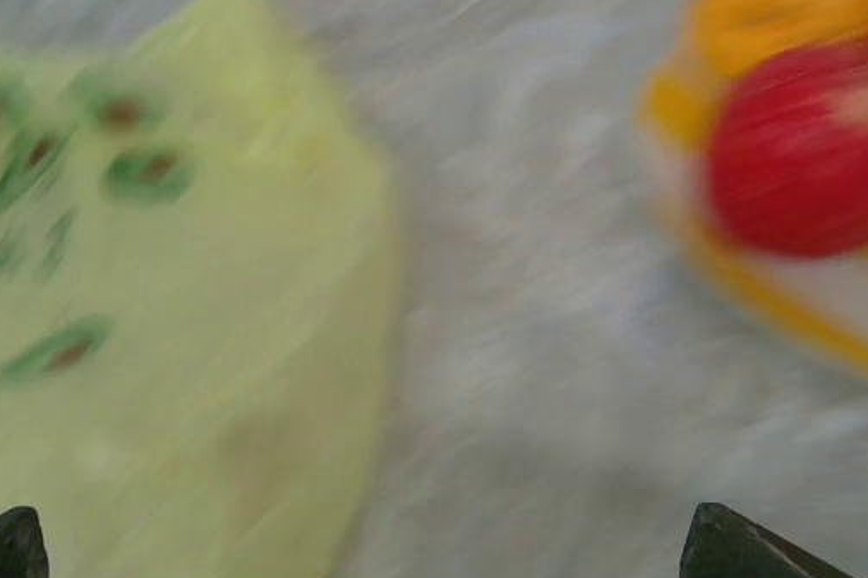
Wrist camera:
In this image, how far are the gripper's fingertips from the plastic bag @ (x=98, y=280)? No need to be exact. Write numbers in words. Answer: Two hundred sixty-five millimetres.
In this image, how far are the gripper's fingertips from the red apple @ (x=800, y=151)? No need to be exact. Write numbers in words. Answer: One hundred seventy-eight millimetres.
